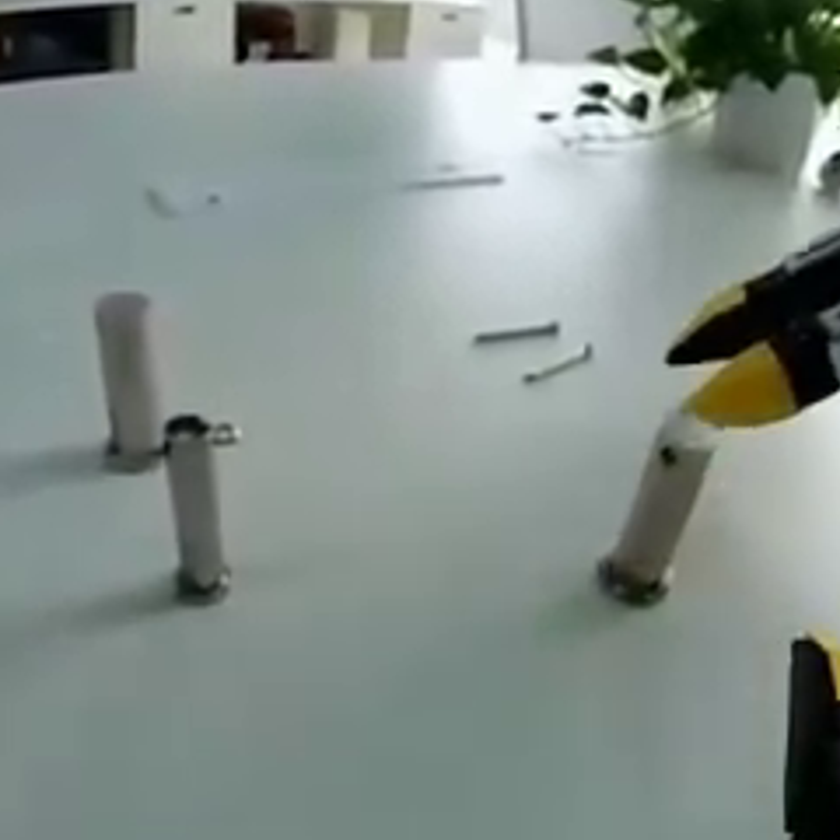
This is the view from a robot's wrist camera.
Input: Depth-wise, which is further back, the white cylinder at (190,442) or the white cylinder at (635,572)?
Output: The white cylinder at (635,572).
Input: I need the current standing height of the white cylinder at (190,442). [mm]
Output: Approximately 63 mm.
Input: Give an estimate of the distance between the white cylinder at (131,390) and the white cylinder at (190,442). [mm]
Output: Approximately 74 mm.
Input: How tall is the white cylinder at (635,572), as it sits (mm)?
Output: Approximately 63 mm.
